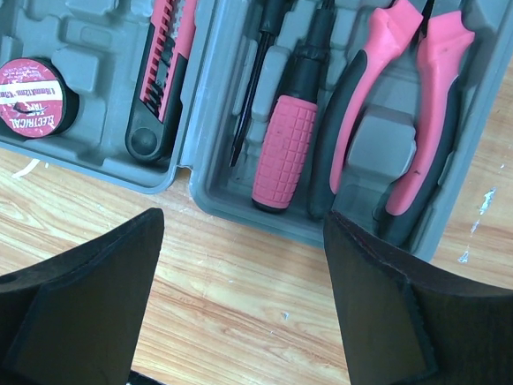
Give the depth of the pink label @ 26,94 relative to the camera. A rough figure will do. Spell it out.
eighteen centimetres
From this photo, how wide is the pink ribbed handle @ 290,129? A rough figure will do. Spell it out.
two centimetres
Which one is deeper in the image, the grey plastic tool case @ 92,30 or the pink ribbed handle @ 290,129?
the grey plastic tool case
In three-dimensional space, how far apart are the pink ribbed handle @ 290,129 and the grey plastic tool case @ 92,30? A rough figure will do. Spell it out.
twelve centimetres
